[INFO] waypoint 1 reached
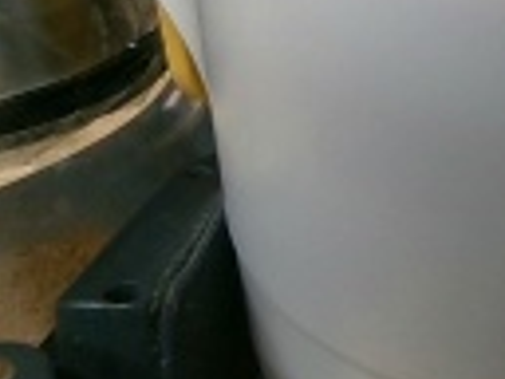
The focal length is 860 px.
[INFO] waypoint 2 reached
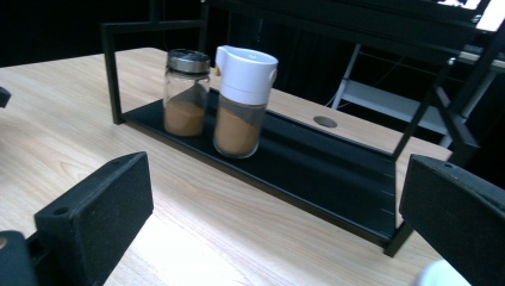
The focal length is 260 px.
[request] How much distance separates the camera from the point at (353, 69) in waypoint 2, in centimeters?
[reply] 158.0
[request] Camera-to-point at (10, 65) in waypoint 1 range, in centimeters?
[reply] 10.5
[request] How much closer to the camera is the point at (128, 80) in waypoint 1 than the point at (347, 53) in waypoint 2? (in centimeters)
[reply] 152.3
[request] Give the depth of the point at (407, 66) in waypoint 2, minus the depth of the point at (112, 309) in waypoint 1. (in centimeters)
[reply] 148.8
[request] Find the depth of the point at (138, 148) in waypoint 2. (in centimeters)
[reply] 31.2
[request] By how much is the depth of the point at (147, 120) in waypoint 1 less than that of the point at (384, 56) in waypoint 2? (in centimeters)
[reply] 146.0
